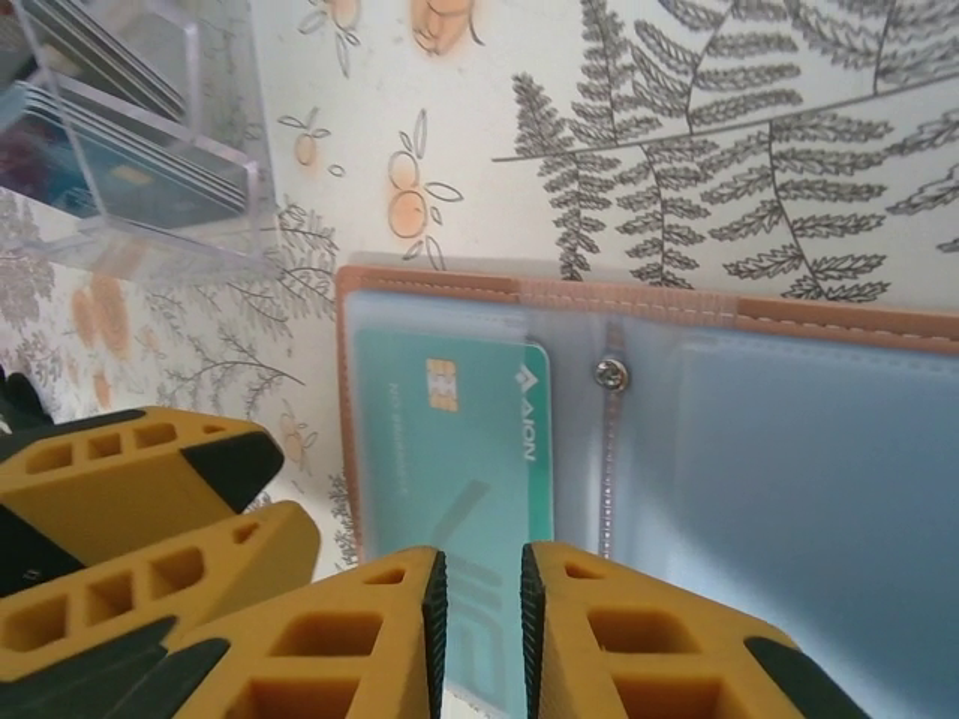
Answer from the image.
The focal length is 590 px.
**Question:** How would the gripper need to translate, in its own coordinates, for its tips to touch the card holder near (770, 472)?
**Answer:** right 4.5 centimetres, then up 1.5 centimetres, then forward 0.6 centimetres

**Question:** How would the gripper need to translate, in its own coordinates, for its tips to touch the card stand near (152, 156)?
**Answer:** left 8.5 centimetres, then up 5.2 centimetres, then forward 8.8 centimetres

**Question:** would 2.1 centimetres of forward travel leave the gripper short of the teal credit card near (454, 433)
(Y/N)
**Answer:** Y

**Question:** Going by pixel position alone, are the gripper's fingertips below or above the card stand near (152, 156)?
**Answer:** below

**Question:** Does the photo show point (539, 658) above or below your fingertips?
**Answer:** below

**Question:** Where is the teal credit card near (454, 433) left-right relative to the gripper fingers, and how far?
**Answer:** left 0.7 centimetres

